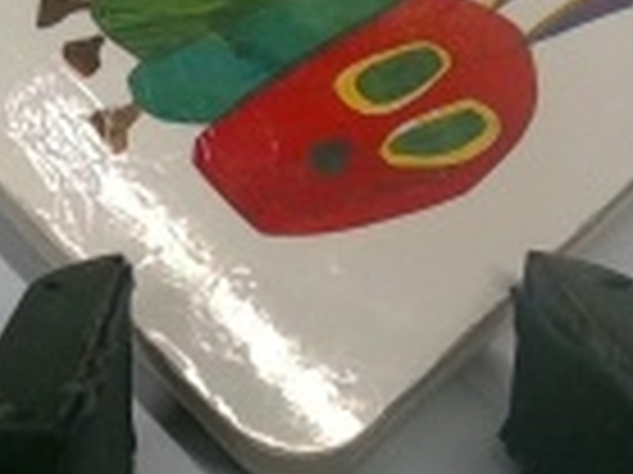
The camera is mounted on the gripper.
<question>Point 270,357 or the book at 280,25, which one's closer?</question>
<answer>point 270,357</answer>
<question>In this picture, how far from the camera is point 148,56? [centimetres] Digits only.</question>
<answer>11.1</answer>
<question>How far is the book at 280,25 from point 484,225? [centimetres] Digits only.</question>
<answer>3.4</answer>
